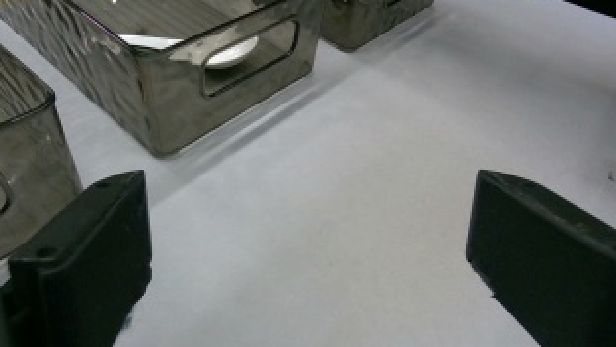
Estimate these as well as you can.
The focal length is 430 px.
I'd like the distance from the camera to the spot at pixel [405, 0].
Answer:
roughly 15.3 in
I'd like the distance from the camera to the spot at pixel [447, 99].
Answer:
roughly 13.5 in
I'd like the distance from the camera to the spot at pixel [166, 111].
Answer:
roughly 9.3 in
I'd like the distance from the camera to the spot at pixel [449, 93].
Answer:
roughly 13.8 in
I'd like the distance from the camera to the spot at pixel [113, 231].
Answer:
roughly 3.0 in
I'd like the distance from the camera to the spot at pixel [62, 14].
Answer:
roughly 9.6 in
